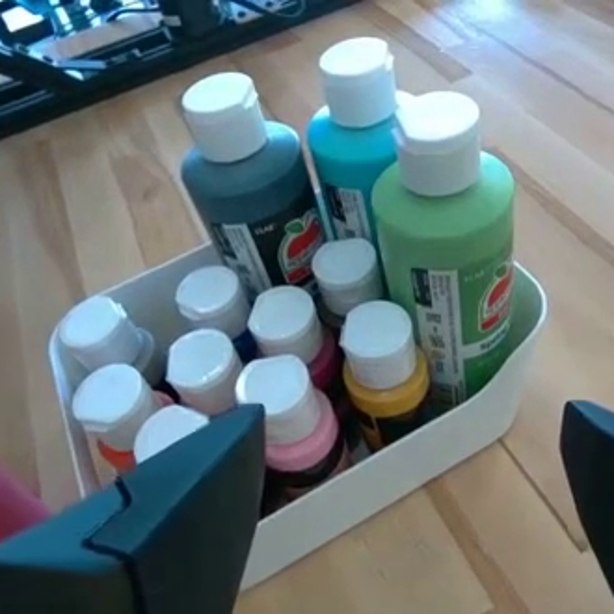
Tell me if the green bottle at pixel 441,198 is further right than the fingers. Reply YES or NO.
YES
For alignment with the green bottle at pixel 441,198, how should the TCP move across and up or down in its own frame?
0.012 meters right and 0.026 meters up
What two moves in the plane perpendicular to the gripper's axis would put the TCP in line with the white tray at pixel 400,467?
0.002 meters right and 0.091 meters down
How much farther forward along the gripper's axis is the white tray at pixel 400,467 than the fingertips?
0.127 meters
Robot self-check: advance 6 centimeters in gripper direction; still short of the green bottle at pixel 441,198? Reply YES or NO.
YES
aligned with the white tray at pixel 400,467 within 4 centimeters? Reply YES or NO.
NO
